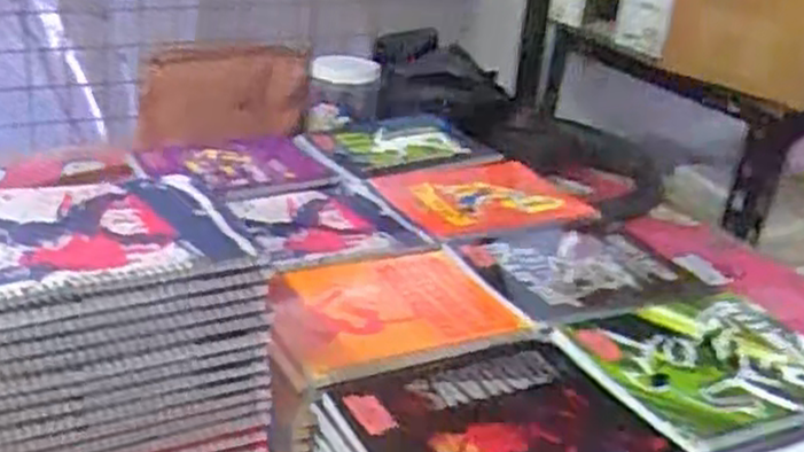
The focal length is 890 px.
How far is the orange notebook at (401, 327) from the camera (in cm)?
72.9
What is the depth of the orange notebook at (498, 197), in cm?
95.6
